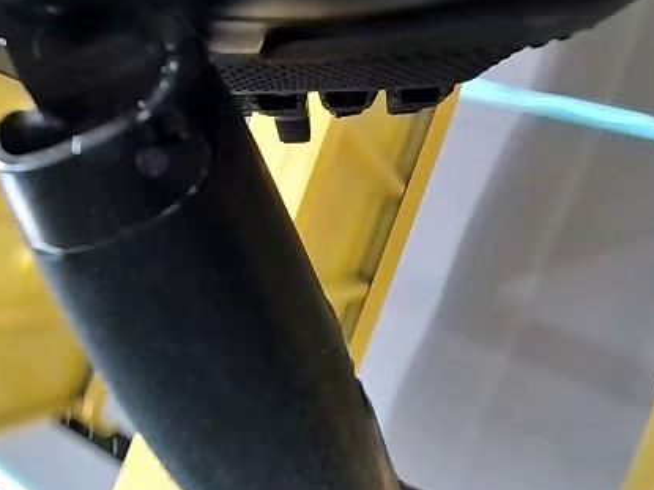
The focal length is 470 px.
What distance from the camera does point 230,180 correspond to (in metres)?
0.061

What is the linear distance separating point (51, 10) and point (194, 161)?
2.3cm

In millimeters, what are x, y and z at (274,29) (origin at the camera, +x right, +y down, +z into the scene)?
(-6, -26, 56)

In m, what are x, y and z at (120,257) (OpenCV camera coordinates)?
(-0.027, 0.002, 0.060)

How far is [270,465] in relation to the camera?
81 millimetres

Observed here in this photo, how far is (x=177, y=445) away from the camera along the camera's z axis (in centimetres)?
7.6

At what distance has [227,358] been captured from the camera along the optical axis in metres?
0.070

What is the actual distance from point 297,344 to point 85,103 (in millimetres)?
45

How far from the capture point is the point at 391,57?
0.063 m

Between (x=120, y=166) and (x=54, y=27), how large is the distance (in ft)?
0.059

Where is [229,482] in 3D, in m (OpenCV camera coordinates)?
(-0.016, 0.039, 0.081)

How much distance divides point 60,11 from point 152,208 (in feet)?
0.082

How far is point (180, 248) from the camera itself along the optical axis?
6.0 cm

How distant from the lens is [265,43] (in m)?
0.058

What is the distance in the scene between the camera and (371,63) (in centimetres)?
6.6

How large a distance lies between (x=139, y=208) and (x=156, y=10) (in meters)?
0.023

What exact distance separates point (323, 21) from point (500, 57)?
1.08 inches

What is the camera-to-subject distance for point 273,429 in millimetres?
78
